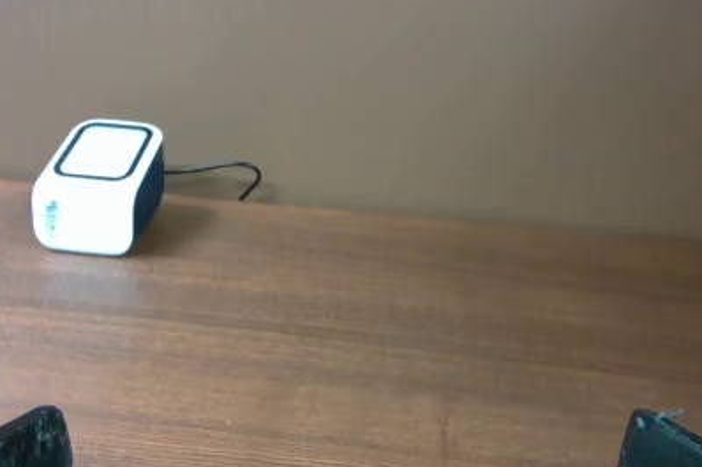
Determine whether the white barcode scanner at 97,189 is positioned to the right of the gripper in the frame.
No
How far ahead, along the approach direction, is the white barcode scanner at 97,189 from the gripper fingers?
About 382 mm.
